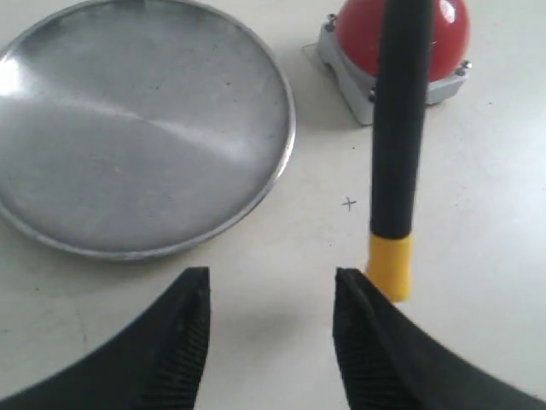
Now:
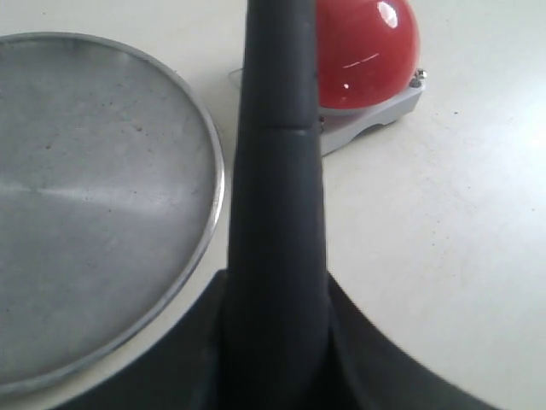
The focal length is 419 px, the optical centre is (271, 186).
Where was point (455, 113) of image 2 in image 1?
[490, 103]
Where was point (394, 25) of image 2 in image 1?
[451, 20]
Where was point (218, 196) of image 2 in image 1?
[290, 141]
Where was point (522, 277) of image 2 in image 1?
[526, 239]
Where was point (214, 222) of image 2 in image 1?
[285, 161]
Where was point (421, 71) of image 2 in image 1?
[467, 62]
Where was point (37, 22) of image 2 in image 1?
out of view
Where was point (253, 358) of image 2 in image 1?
on the gripper
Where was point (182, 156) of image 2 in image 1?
[261, 109]
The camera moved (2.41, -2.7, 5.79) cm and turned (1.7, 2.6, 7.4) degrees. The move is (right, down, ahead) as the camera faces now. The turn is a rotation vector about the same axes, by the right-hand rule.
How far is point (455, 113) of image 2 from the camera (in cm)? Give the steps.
In image 1: (490, 103)
Lens distortion: small
Corrected for the turn = (490, 103) rotated by (-1.7, -2.6, -7.4) degrees = (454, 92)
Parallax in y = 92 − 113 = -21 px
Pixels from centre = 92 − 186 = -94 px
Depth = (focal length × move down − pixels from centre × move ahead) / parallax = (419 × (-2.7) − (-94) × 5.79) / (-21) = (-1131.3 − (-544.26)) / (-21) = -587.04 / (-21) = 28.0 cm
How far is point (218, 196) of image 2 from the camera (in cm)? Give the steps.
In image 1: (290, 141)
Lens distortion: small
Corrected for the turn = (290, 141) rotated by (-1.7, -2.6, -7.4) degrees = (266, 153)
Parallax in x = 266 − 218 = 48 px
Pixels from centre = 266 − 271 = -5 px
Depth = (focal length × move right − pixels from centre × move ahead) / parallax = (419 × 2.41 − (-5) × 5.79) / 48 = (1009.79 − (-28.95)) / 48 = 1038.74 / 48 = 21.6 cm
